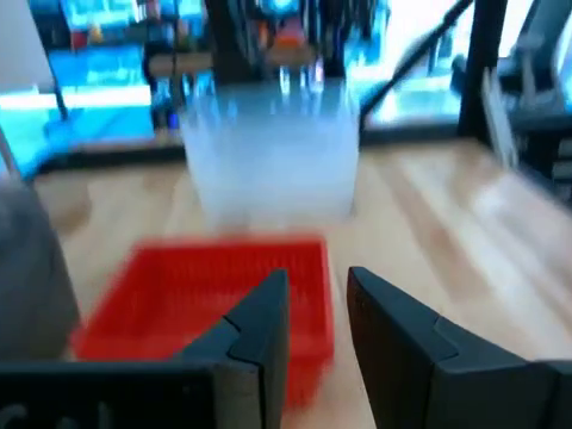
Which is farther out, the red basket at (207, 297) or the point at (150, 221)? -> The point at (150, 221).
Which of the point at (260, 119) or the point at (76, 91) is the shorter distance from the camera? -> The point at (260, 119).
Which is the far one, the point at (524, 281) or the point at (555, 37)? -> The point at (555, 37).
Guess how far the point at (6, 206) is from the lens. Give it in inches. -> 11.2 in.
